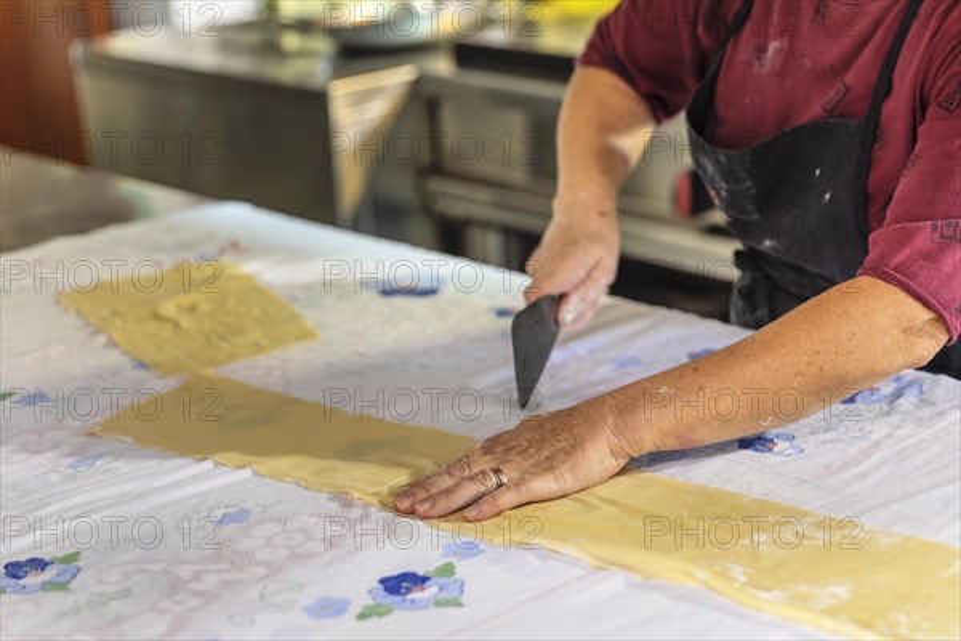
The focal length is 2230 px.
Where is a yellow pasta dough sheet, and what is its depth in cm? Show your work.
Position in the image: (189, 316)
Edge pixels: (64, 303), (314, 332)
Span in the image = sqrt((314 - 64)^2 + (332 - 303)^2) = 252 px
Real span: about 25.0 cm
Distance from the camera = focal length * real span / span in the image = 2230 * 25.0 / 252 = 221.2 cm
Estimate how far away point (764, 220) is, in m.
2.179
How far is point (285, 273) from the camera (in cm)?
233.6
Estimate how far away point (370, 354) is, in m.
2.114
